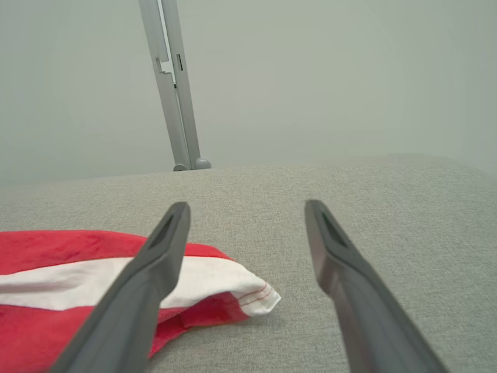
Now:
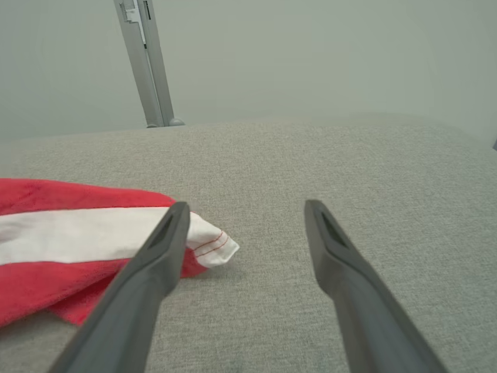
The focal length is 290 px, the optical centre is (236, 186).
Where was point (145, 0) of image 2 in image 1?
[178, 54]
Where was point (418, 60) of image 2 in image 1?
[436, 101]
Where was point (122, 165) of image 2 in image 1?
[162, 210]
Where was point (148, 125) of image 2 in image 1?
[176, 164]
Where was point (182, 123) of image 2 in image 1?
[209, 163]
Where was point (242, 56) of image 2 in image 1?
[266, 100]
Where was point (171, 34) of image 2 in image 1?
[200, 83]
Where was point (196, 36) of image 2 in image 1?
[223, 84]
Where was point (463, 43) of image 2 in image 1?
[481, 84]
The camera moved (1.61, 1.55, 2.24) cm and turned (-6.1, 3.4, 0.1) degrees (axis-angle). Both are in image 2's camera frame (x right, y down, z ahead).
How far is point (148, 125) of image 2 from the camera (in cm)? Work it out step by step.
Match in image 1: (176, 164)
Lens distortion: small
Without the rotation = (176, 164) rotated by (6.1, -3.4, -0.1) degrees = (157, 132)
Parallax in x = 157 − 148 = 9 px, too small to triangulate
Estimated depth ≈ 72.9 cm
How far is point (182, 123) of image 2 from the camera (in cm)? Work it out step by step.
Match in image 1: (209, 163)
Lens distortion: small
Without the rotation = (209, 163) rotated by (6.1, -3.4, -0.1) degrees = (191, 131)
Parallax in x = 191 − 182 = 9 px, too small to triangulate
Estimated depth ≈ 74.3 cm
